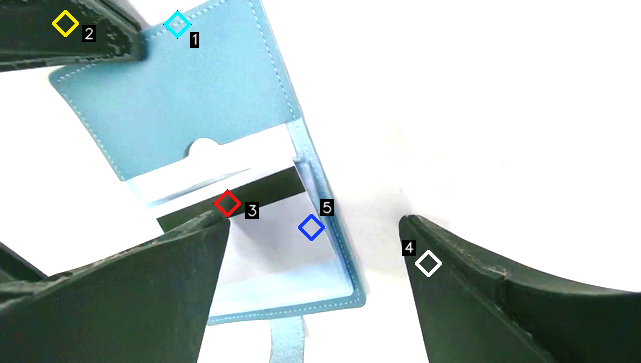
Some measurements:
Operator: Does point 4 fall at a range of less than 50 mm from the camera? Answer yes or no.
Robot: No
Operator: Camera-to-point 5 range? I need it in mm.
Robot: 160 mm
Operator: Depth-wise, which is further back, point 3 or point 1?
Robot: Point 3
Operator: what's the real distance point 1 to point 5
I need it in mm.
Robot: 111 mm
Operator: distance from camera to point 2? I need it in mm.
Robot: 124 mm
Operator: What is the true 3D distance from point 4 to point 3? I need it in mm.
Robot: 100 mm
